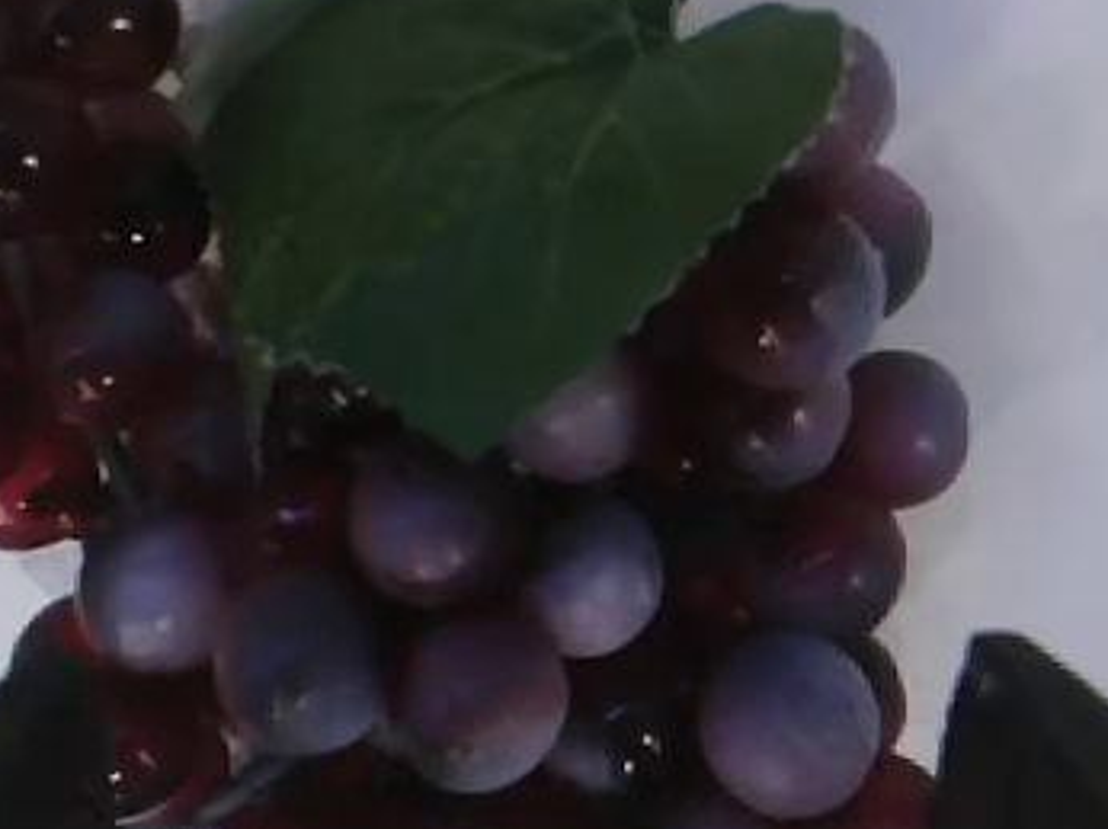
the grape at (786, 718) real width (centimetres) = 2
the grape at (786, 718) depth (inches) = 6
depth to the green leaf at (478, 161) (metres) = 0.14
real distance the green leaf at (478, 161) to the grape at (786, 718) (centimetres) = 7
